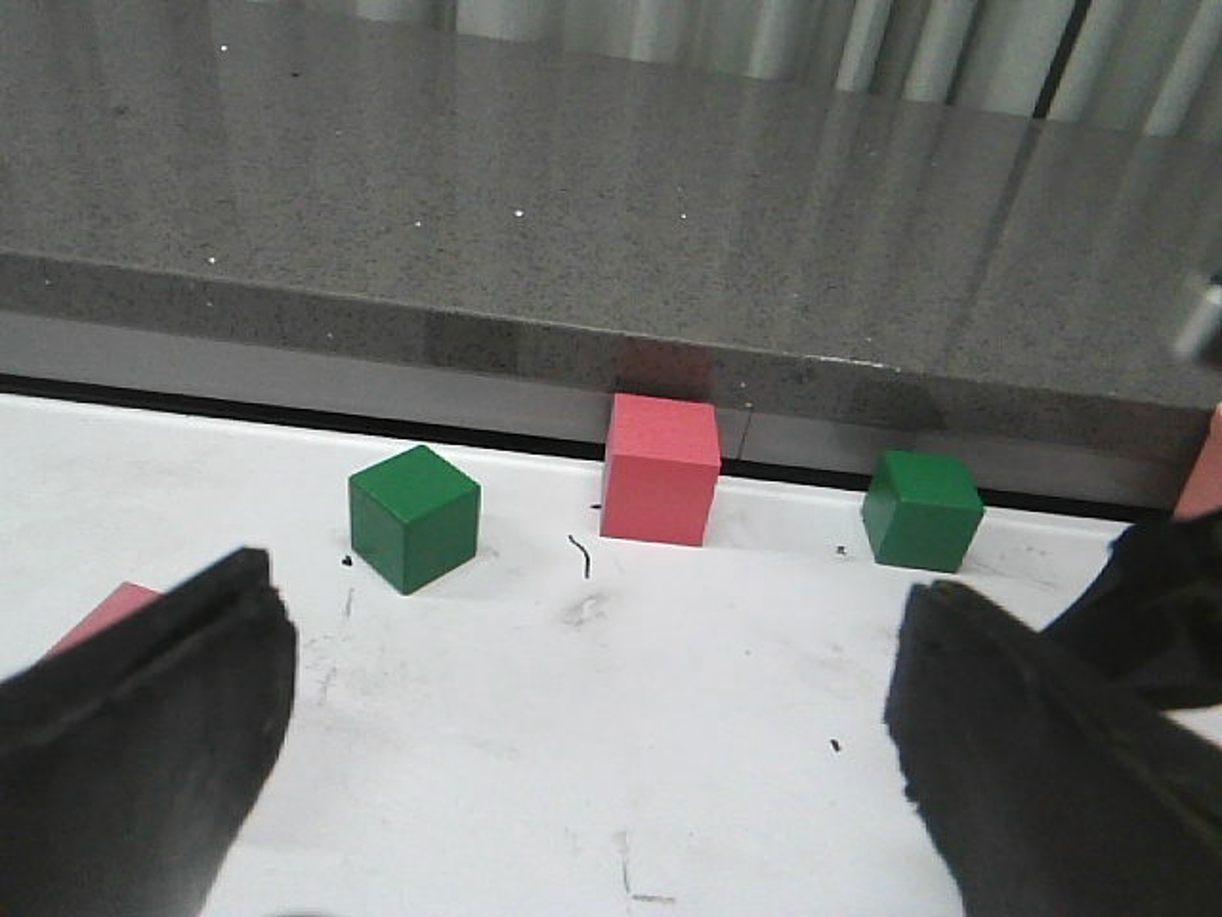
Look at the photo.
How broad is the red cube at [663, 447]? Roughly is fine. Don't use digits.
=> Six centimetres
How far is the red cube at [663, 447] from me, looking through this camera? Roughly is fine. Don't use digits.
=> Fifty-one centimetres
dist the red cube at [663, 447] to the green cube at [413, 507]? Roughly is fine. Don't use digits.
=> Fourteen centimetres
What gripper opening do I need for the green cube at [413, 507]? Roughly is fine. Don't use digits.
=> Seven centimetres
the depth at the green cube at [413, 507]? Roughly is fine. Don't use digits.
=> Forty-six centimetres
